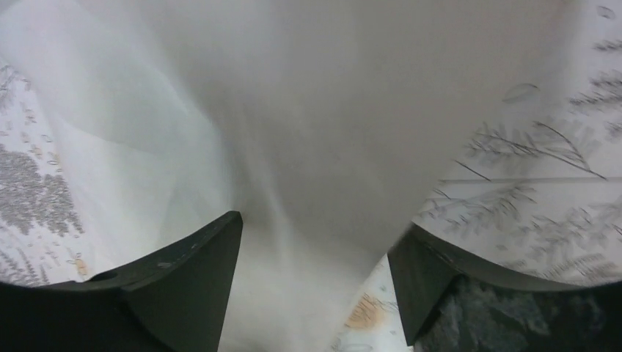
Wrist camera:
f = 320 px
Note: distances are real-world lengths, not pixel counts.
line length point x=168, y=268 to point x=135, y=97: 4.0 in
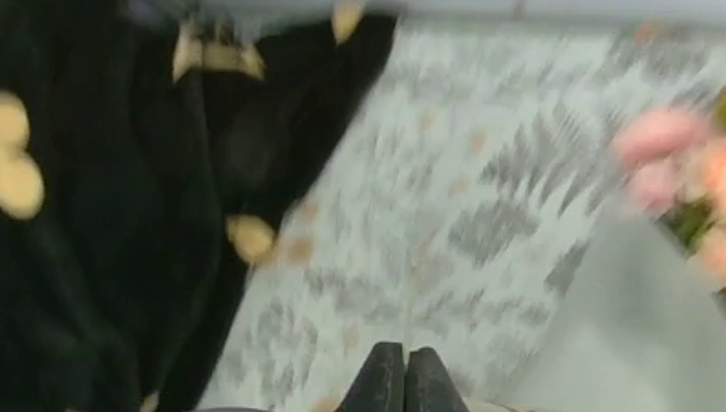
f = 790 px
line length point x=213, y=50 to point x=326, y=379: 12.0 in
